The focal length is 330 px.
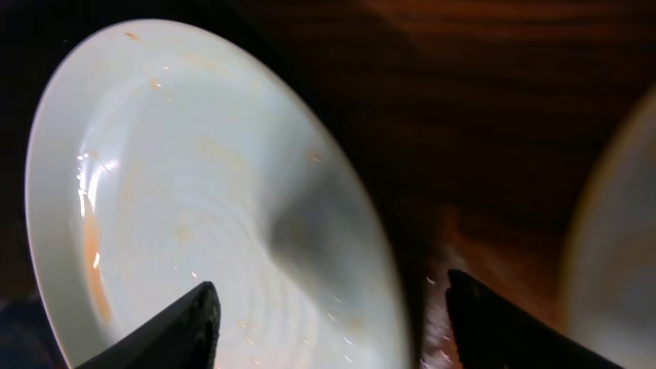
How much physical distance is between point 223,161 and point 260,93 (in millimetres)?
33

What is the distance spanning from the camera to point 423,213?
0.375 feet

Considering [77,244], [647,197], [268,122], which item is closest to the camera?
[647,197]

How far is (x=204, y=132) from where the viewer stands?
137 millimetres

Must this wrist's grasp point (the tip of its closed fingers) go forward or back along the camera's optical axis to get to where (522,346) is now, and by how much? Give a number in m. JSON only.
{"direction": "back", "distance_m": 0.028}

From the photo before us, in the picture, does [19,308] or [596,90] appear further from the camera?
[19,308]

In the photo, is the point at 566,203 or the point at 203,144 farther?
the point at 203,144

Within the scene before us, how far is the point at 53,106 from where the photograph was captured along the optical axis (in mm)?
160

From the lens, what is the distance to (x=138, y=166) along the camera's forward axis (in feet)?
0.509

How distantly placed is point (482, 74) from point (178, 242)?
14.0 cm

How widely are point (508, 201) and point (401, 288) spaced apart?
4.7 cm

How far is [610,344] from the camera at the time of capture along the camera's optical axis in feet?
0.310

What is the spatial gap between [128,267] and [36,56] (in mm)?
119

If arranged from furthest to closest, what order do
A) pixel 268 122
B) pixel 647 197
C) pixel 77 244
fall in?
pixel 77 244 → pixel 268 122 → pixel 647 197

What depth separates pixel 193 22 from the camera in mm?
137

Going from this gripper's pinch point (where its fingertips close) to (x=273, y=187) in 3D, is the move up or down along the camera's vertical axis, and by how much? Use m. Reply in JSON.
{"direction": "up", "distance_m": 0.033}

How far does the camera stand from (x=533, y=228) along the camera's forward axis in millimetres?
102

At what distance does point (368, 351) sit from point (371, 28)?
0.116 metres

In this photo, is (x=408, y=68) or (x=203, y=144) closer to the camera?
(x=408, y=68)

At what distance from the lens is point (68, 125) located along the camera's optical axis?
163mm

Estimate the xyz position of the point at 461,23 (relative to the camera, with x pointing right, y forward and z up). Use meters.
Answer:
(0.043, 0.103, 0.050)

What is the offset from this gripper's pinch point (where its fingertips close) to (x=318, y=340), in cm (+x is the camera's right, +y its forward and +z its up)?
(-0.2, 3.6, -2.7)

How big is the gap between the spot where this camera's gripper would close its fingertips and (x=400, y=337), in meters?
0.042

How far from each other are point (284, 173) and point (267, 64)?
0.140 feet

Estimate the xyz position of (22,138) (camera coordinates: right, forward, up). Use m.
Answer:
(-0.169, 0.184, 0.025)

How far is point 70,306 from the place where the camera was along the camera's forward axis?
0.177 meters

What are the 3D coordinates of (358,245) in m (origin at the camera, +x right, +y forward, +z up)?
(0.012, 0.120, -0.022)
